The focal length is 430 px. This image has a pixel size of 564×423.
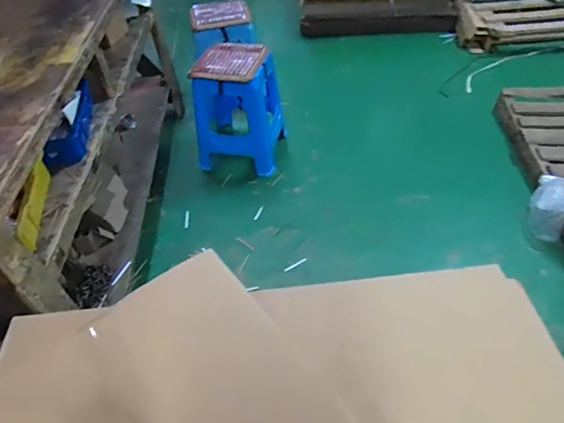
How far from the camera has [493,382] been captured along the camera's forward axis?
0.665m

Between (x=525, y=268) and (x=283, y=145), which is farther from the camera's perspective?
(x=283, y=145)

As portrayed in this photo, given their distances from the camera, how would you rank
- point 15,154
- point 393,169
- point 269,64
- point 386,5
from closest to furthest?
point 15,154
point 269,64
point 393,169
point 386,5

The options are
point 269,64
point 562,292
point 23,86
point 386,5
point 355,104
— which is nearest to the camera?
point 23,86

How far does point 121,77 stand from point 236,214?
2.188 feet

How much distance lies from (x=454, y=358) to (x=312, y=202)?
1.090 metres

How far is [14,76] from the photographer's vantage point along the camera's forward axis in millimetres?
1053

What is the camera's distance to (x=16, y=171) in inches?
32.26

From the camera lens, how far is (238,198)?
1.820 m

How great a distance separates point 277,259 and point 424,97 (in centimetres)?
129.7

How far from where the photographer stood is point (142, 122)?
6.311 feet

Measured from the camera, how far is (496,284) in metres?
0.805

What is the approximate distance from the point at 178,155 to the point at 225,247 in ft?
2.533

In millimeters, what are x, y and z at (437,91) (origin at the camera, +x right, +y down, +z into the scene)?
(815, -632, 2323)

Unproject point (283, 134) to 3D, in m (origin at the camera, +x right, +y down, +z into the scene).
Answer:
(0.003, -0.367, 2.069)

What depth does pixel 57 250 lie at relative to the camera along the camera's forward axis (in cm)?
94.7

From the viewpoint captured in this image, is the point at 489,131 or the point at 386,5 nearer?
the point at 489,131

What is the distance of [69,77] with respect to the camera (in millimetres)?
1045

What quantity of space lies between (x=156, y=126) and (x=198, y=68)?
1.385ft

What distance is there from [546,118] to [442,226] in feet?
2.409

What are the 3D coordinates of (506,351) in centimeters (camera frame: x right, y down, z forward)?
(35.7, 22.4, 71.3)

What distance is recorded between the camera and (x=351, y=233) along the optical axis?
5.444 feet

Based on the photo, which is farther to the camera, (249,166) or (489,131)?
(489,131)
